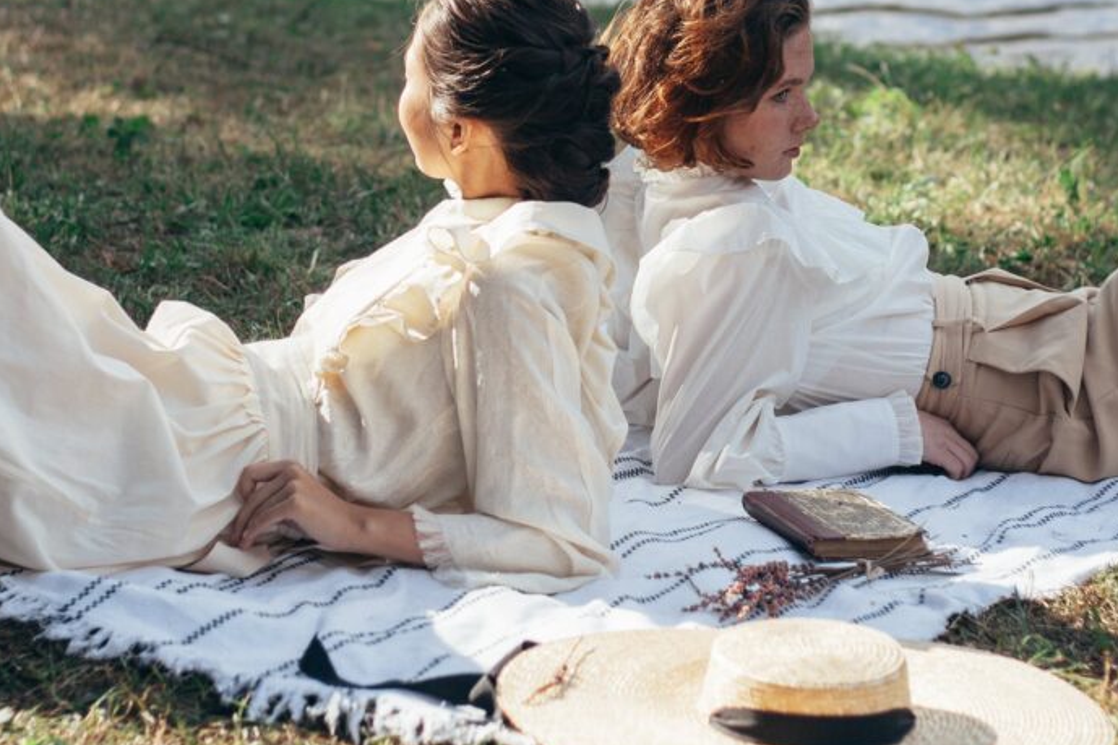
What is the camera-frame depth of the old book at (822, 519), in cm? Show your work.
Edge pixels: (741, 500), (926, 550)
Real size across the view ≈ 35.5 cm
Apparent size = √((926 - 741)² + (550 - 500)²) = 192 px
Focal length ≈ 2320 px
Distance = focal length × real size / apparent size = 2320 × 35.5 / 192 = 429.0 cm
